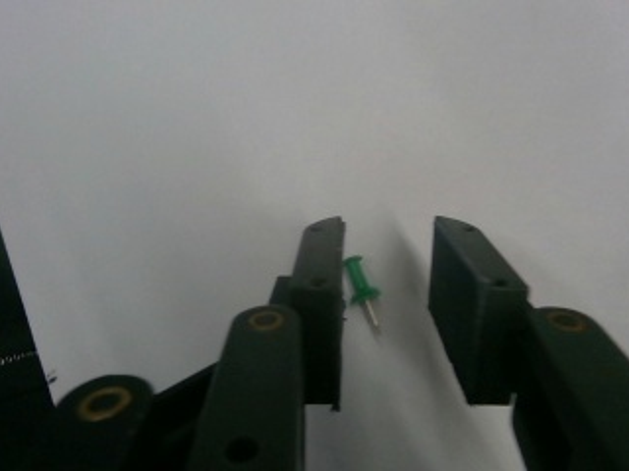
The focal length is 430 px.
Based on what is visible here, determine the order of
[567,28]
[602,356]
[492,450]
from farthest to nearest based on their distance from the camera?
[567,28], [492,450], [602,356]

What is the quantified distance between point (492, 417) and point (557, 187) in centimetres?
6.8

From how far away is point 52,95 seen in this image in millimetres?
150

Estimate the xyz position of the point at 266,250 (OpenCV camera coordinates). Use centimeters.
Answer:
(-1.4, 0.4, 12.9)

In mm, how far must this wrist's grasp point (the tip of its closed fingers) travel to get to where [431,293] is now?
18

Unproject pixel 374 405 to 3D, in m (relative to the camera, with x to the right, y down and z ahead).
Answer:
(0.017, 0.046, 0.115)

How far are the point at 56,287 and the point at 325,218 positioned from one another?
0.279ft

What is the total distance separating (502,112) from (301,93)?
0.06 metres

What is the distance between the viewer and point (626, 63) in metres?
0.12

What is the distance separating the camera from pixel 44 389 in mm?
130

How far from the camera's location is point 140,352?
12.8 centimetres

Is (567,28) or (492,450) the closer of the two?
(492,450)

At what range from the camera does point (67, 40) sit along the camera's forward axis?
0.15m

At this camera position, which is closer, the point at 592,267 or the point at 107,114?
the point at 592,267

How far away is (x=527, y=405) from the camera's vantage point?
0.219ft

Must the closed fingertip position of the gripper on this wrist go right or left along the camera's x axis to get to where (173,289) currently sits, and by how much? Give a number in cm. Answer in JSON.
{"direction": "left", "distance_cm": 5.9}

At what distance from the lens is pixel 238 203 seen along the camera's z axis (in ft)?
0.44

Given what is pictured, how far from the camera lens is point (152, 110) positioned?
0.472 ft

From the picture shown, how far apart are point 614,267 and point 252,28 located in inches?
5.32

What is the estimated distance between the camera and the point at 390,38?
138mm

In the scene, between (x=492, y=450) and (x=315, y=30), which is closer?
(x=492, y=450)

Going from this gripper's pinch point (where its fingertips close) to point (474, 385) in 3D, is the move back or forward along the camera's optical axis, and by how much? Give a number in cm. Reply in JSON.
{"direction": "back", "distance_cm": 3.7}

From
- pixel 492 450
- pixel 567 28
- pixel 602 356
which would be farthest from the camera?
pixel 567 28

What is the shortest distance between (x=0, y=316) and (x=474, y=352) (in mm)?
139

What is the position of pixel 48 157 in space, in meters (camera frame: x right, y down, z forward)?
(-0.086, -0.025, 0.146)

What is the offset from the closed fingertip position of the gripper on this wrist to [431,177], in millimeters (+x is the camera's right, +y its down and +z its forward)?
(17, -24, 15)

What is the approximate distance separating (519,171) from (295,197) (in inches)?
2.66
